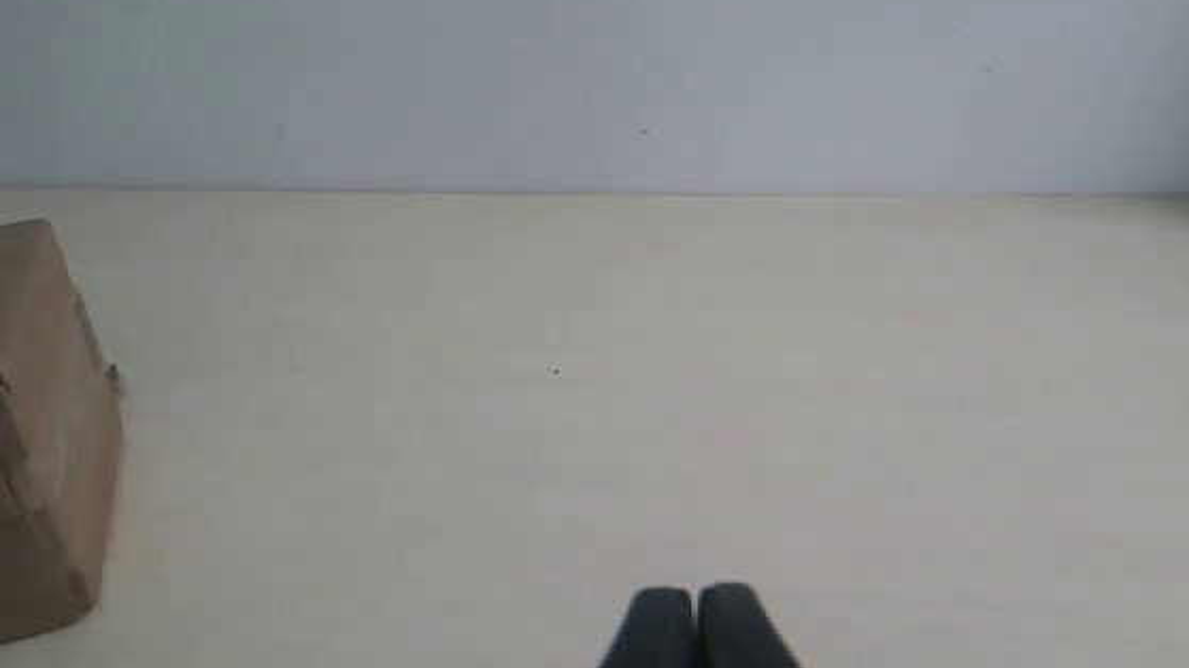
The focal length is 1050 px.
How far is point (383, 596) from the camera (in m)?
0.388
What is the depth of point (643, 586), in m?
0.387
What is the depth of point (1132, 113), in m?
0.625
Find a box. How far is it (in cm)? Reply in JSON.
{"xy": [58, 390], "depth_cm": 39.6}
